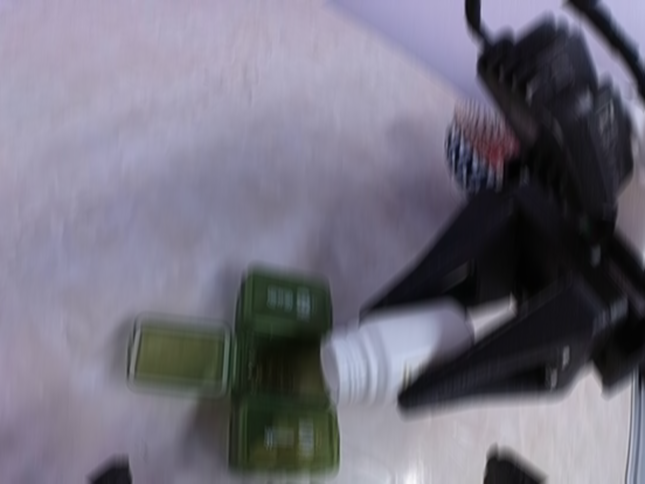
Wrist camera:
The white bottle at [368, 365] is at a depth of 144 millimeters.
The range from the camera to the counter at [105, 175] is 208 millimeters.
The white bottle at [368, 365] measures 26 millimeters across.
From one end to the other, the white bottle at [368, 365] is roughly 60 millimeters.
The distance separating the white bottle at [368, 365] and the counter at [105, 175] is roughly 173 millimeters.
